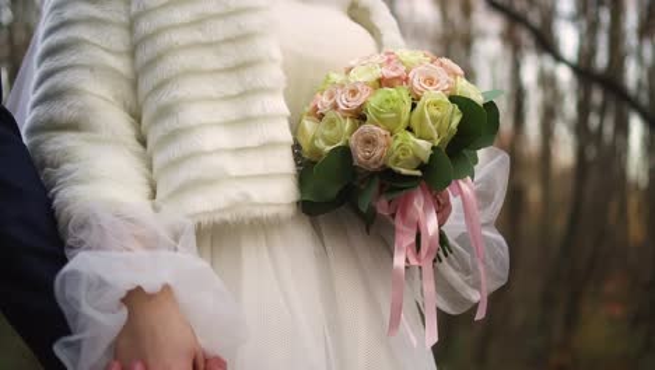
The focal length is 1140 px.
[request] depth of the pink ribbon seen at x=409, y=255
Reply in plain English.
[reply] The image puts the pink ribbon seen at x=409, y=255 at a depth of 4.2 ft.
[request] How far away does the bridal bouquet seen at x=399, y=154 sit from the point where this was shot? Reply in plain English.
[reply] The camera sees the bridal bouquet seen at x=399, y=154 at a depth of 4.0 ft.
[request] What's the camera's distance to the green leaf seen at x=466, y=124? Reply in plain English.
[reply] The distance from the camera to the green leaf seen at x=466, y=124 is 4.2 ft.
